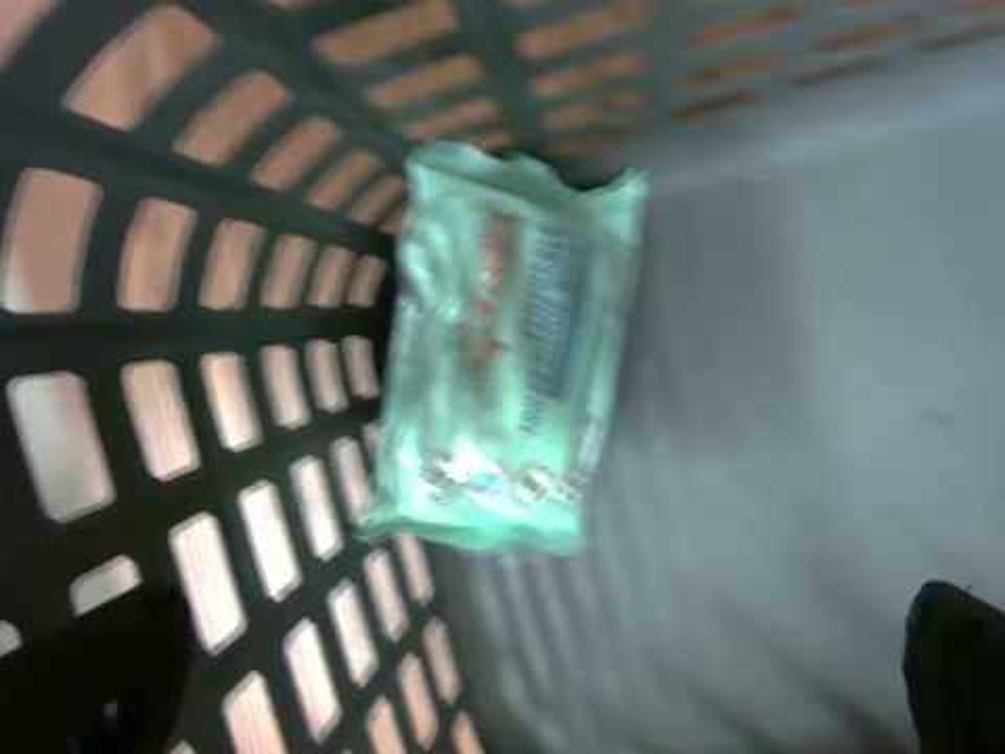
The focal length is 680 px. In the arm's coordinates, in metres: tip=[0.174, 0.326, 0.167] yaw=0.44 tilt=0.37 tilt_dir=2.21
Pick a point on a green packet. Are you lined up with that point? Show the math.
Green packet: at (520, 244)
Going straight down, the gripper lands at: (563, 454)
Offset right in the image ≈ -0.014 m
Offset up in the image ≈ 0.063 m
Image right, in the arm's axes = (cos(yaw), sin(yaw)) = (cos(0.44), sin(0.44)) = (0.905, 0.426)
Image up, in the arm's axes = (-sin(yaw), cos(yaw)) = (-0.426, 0.905)
Move = offset right × image right + offset up × image up = -0.014 × (0.905, 0.426) + 0.063 × (-0.426, 0.905) = (-0.040, 0.051) m
Target = tip + move = (0.174, 0.326) + (-0.040, 0.051) = (0.134, 0.377) m
Length of the move = √((-0.040)² + 0.051²) = 0.065 m
Lined up (within 0.02 m)? 0.065 ≥ 0.02, so no
